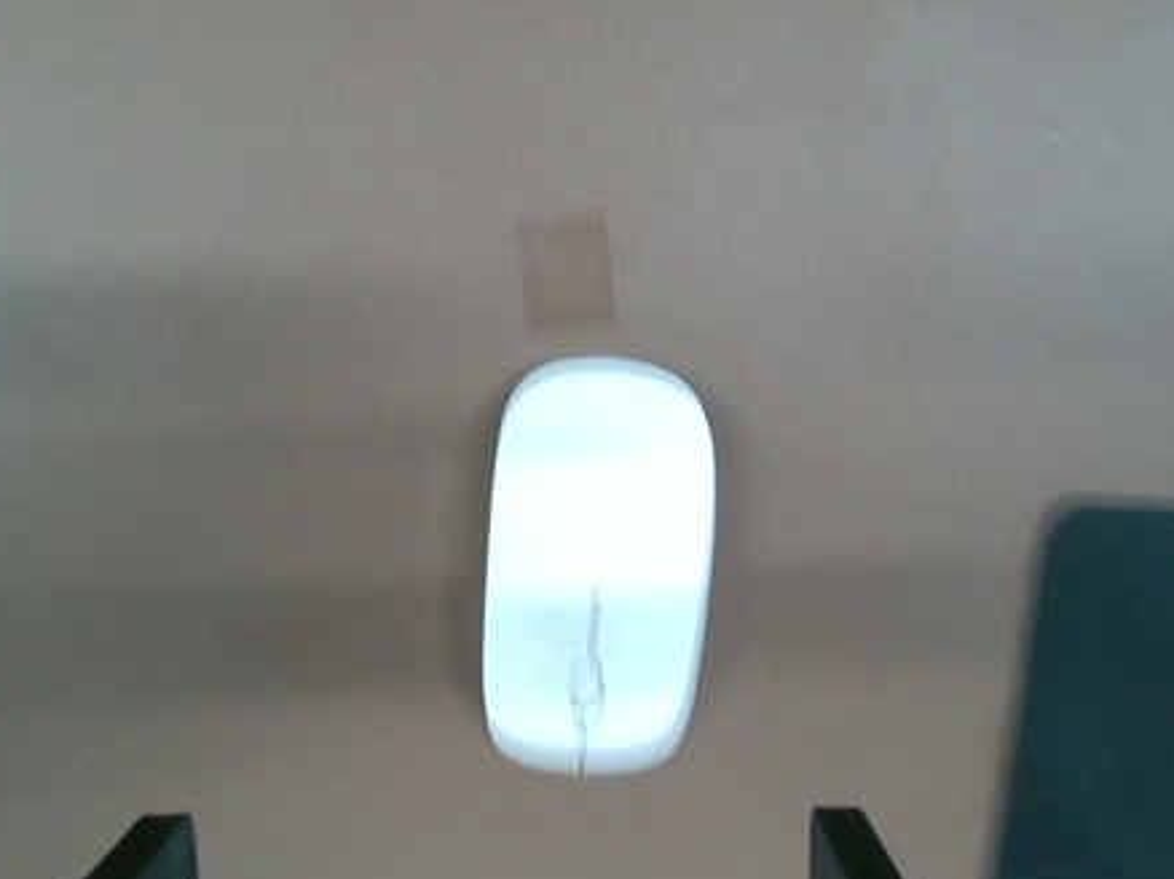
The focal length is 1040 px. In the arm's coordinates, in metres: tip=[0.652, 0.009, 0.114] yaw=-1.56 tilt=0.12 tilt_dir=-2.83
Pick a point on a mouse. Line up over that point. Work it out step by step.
Mouse: pixel (601, 566)
Going straight down, the gripper lands at: (520, 579)
Gap right in the picture ≈ 0.022 m
Gap up in the picture ≈ 0.004 m
Picture right, in the arm's axes = (cos(yaw), sin(yaw)) = (cos(-1.56), sin(-1.56)) = (0.011, -1.000)
Picture up, in the arm's axes = (-sin(yaw), cos(yaw)) = (1.000, 0.011)
Move = gap right × picture right + gap up × picture up = 0.022 × (0.011, -1.000) + 0.004 × (1.000, 0.011) = (0.004, -0.022) m
Goal = tip + move = (0.652, 0.009) + (0.004, -0.022) = (0.656, -0.013) m
Distance to move = √(0.004² + (-0.022)²) = 0.022 m
Lined up to begin with (within 0.02 m)? 0.022 ≥ 0.02, so no
